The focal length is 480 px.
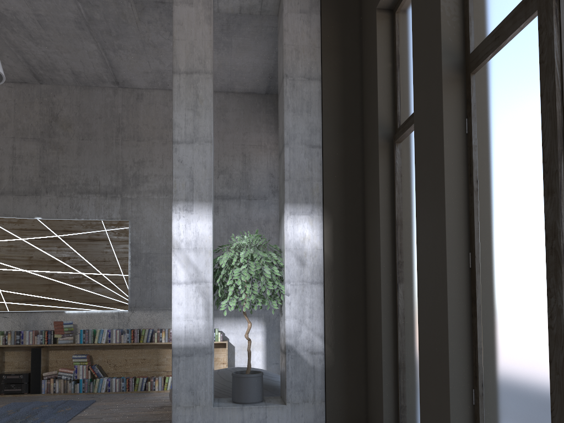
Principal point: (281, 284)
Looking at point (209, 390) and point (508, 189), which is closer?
point (508, 189)

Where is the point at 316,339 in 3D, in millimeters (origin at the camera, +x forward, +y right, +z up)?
(4998, 362, -566)

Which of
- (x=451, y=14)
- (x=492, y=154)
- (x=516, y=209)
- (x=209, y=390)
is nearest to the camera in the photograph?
(x=516, y=209)

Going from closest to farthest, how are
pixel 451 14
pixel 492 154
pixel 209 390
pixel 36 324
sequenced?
1. pixel 492 154
2. pixel 451 14
3. pixel 209 390
4. pixel 36 324

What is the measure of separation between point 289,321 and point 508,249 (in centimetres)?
253

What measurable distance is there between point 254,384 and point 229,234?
389 cm

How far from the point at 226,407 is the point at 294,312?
1.18 m

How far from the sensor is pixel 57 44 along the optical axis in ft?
22.6

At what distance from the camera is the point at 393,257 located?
4.61 meters

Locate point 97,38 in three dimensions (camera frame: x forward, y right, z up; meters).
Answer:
(6.75, -2.58, 3.43)

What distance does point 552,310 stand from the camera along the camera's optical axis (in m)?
2.39

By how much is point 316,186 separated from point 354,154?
54cm

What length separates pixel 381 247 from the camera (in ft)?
15.1

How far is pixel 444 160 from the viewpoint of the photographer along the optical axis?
10.7ft

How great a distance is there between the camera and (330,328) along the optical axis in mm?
5016

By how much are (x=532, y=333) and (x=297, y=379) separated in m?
2.71

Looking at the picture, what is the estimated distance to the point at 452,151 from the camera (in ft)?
10.7

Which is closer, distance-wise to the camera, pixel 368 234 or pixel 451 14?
pixel 451 14

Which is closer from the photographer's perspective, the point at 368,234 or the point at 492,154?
the point at 492,154

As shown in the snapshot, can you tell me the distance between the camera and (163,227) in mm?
8225

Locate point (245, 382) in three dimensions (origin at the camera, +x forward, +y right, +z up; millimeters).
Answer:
(4997, -373, -1016)

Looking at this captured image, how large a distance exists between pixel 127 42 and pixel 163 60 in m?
0.63

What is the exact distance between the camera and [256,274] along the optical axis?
16.3 ft
